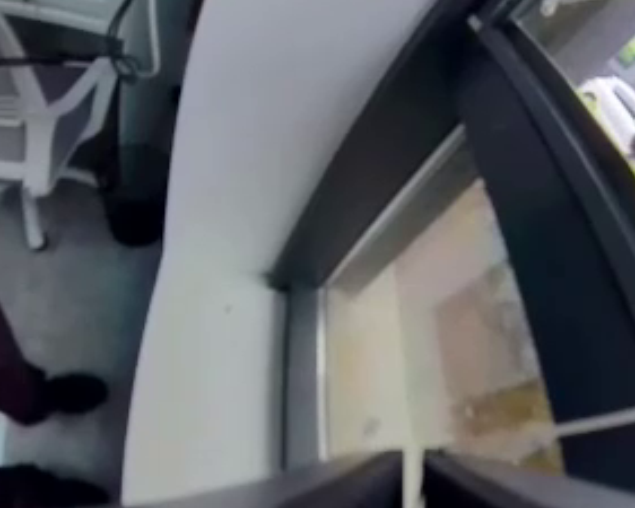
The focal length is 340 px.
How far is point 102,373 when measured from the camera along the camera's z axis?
0.943 metres

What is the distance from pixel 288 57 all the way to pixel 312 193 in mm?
250

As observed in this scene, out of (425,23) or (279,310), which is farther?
(279,310)

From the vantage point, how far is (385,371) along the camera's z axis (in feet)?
2.759

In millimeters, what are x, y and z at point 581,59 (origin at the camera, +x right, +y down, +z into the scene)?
(343, -283, 348)

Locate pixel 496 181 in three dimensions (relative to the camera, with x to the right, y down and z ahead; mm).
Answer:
(140, -61, 247)

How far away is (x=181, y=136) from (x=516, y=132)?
481mm

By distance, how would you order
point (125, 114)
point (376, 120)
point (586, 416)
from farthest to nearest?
1. point (125, 114)
2. point (376, 120)
3. point (586, 416)

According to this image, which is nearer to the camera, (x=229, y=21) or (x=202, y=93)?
(x=229, y=21)

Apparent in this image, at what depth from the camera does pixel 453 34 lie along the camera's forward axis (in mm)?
341

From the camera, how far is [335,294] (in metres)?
0.845

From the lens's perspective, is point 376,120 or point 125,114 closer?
point 376,120

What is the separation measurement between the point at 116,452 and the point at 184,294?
522 millimetres

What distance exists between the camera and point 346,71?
0.436 m

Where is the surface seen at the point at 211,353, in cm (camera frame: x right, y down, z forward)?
(-22.9, 20.4, 71.3)

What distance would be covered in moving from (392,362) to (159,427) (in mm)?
568

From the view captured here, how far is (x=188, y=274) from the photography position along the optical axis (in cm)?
79.9

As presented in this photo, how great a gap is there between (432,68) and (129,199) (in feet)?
3.717

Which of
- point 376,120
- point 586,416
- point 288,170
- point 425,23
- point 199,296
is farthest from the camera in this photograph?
point 199,296

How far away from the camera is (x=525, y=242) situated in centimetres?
20.3

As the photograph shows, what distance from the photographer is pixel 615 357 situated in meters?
0.121

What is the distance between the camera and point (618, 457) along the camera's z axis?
0.344ft

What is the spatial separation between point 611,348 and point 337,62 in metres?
0.443
